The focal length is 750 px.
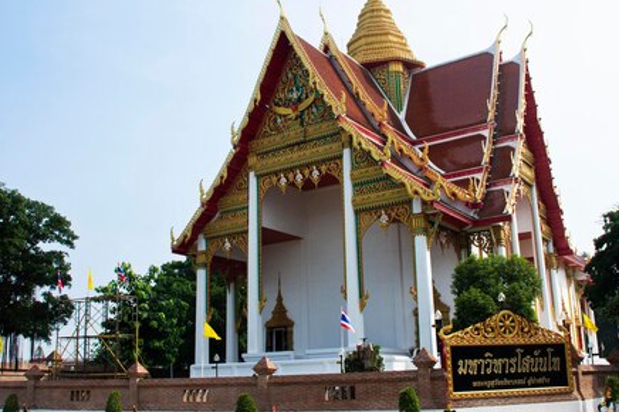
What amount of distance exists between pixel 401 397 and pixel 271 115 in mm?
9927

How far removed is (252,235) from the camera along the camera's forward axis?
19.9 m

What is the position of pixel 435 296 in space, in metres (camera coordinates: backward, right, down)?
(-19.31, 3.24, 2.32)

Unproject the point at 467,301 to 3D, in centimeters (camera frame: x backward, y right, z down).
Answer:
(-1524, 322, 195)

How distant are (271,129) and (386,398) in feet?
30.5

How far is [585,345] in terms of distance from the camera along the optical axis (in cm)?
2937

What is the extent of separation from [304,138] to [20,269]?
55.6 ft

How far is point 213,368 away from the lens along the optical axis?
19.7m

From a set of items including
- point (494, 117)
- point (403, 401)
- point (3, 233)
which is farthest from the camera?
point (3, 233)

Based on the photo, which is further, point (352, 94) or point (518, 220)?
point (518, 220)

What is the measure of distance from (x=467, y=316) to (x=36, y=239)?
23.2 meters

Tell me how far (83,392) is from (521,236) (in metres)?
15.9

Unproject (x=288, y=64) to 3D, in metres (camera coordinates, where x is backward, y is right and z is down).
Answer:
(-20.29, -0.56, -3.87)

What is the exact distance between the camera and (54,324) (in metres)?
33.0

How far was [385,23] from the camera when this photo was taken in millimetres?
24736

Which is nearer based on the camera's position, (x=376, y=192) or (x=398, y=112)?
(x=376, y=192)

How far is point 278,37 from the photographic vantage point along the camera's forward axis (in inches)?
788

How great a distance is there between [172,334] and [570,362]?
21.3 metres

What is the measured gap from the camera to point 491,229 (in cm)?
1888

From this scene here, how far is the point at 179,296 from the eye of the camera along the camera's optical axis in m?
34.7

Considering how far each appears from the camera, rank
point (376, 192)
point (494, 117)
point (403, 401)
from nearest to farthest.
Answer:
1. point (403, 401)
2. point (376, 192)
3. point (494, 117)

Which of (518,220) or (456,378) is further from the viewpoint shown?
(518,220)

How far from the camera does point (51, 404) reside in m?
17.9
